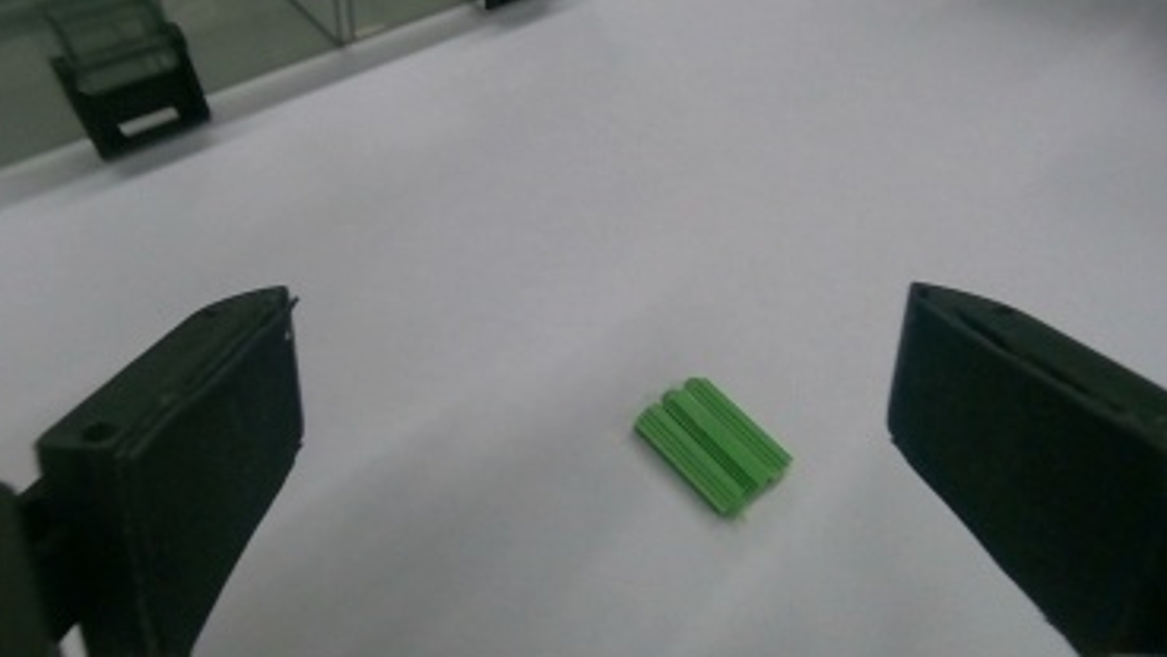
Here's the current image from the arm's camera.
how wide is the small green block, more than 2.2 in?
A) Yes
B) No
B
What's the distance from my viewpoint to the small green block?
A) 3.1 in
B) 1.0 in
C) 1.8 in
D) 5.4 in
D
